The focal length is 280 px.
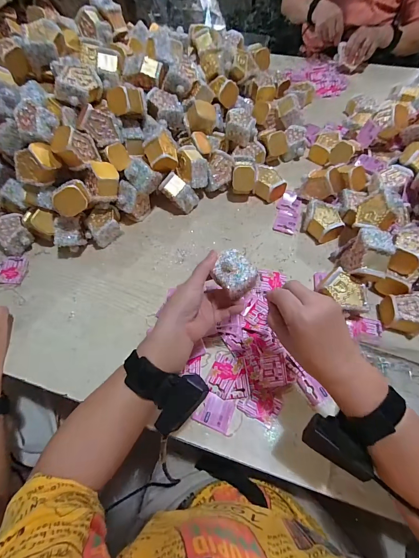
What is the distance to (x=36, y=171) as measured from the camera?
0.513 meters

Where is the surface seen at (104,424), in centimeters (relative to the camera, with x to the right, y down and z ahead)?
(-11.7, 16.1, 31.4)

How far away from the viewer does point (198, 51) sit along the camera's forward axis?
2.264 feet

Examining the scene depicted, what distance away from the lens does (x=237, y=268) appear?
371 mm

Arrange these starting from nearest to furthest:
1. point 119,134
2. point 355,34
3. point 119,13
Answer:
point 119,134 < point 119,13 < point 355,34

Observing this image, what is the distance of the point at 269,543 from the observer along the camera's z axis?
294 millimetres

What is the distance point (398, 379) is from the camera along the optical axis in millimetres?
452

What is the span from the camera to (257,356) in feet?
1.496

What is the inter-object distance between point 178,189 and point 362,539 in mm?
684

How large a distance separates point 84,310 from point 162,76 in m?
0.541

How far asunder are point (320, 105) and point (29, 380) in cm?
98.3

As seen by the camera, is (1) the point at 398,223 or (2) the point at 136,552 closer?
(2) the point at 136,552

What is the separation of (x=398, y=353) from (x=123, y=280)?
20.06 inches

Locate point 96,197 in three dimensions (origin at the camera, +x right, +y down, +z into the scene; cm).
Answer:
(-22.0, -15.8, 55.0)

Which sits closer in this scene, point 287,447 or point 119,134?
point 287,447

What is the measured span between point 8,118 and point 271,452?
2.372ft

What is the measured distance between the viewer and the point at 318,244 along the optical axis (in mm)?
580

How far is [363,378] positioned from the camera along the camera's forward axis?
0.291 meters

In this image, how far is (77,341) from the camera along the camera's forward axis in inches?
19.89

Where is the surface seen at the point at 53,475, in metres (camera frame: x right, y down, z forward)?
(-0.158, 0.199, 0.286)

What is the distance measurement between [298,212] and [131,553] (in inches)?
23.47

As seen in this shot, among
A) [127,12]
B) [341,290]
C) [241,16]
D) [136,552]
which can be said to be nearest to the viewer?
[136,552]

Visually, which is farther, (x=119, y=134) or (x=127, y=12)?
(x=127, y=12)
